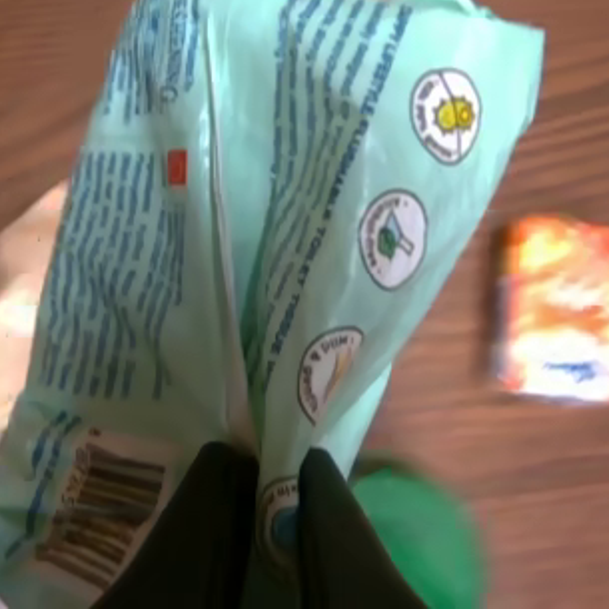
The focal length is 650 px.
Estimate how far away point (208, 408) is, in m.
0.092
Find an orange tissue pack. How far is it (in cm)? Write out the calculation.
Location: (568, 282)
Edges: (558, 400), (573, 221)
Size in pixels = sqrt((573 - 558)^2 + (400 - 221)^2) = 180 px
Actual size ≈ 7.7 cm
Depth = focal length * actual size / size in pixels = 650 * 7.7 / 180 = 27.8 cm
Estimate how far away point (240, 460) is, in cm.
8.9
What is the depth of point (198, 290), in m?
0.094
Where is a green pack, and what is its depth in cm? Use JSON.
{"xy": [314, 110], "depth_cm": 9.4}
